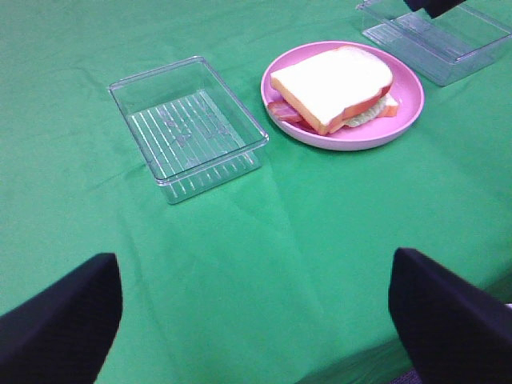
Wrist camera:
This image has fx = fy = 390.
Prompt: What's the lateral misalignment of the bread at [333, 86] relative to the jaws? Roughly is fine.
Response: 4 inches right

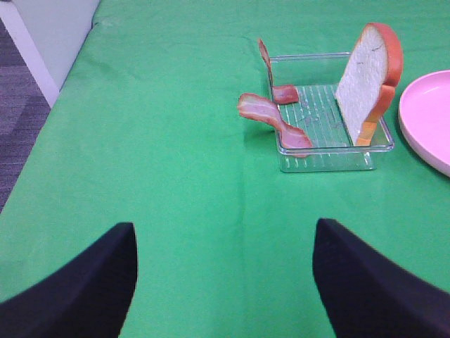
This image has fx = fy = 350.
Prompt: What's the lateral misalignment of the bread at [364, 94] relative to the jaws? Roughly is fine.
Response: 7 inches right

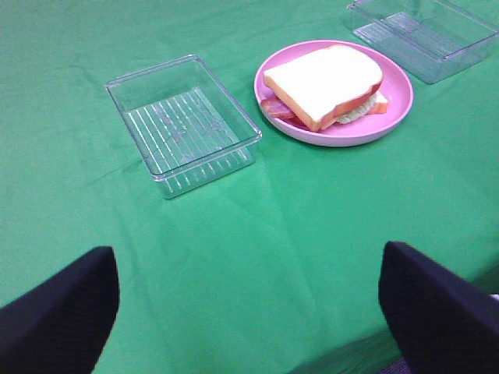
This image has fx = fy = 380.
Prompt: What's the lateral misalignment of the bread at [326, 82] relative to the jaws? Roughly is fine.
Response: 4 inches right

